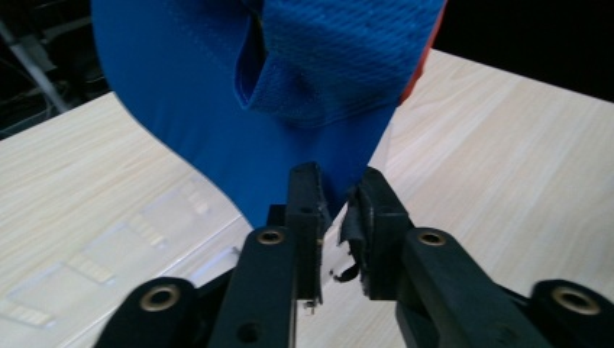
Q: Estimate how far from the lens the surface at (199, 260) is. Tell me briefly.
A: Close to 25.0 cm.
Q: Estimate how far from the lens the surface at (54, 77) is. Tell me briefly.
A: Close to 133.4 cm.
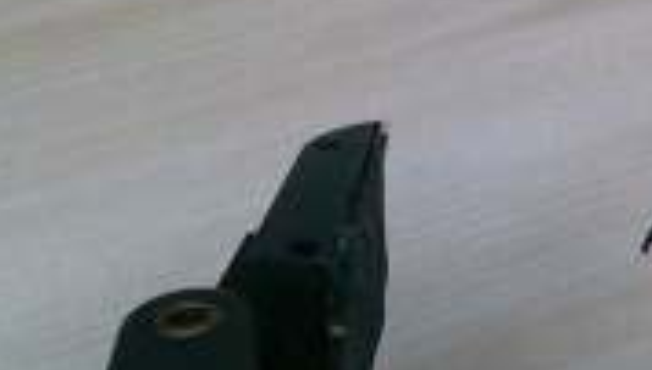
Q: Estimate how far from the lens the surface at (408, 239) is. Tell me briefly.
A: Close to 14.8 cm.
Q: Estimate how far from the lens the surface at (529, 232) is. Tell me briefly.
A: Close to 14.8 cm.
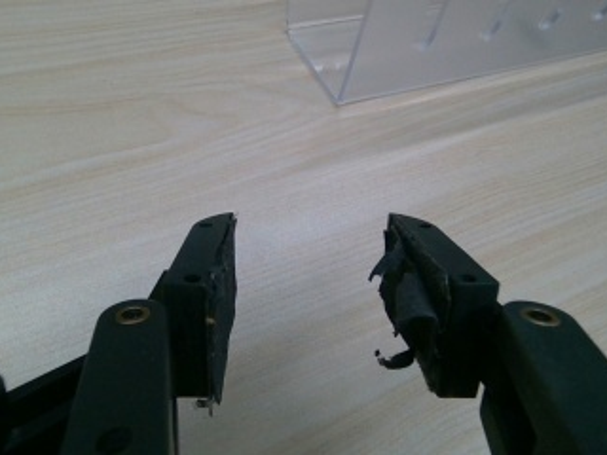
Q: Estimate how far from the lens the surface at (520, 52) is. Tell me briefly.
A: Close to 22.9 cm.
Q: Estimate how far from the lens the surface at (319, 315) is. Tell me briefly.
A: Close to 14.6 cm.
